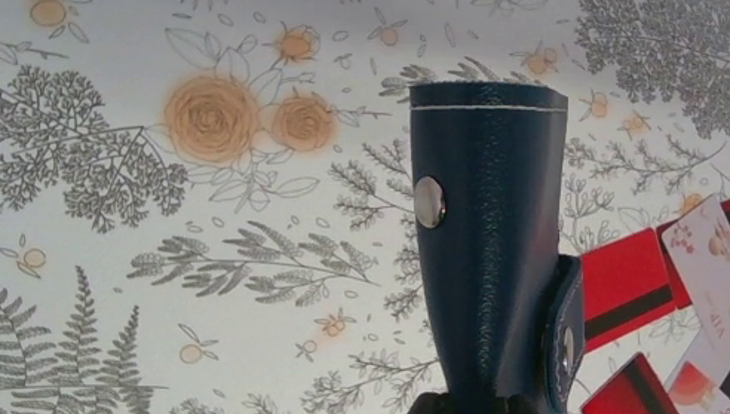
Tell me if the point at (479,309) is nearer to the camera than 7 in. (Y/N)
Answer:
Y
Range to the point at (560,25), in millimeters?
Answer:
About 362 mm
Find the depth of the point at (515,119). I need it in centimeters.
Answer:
About 8.1 cm
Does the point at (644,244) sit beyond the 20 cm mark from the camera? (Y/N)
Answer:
Y
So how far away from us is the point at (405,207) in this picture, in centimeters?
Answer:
About 32.8 cm
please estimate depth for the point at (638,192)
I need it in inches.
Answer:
About 14.5 in
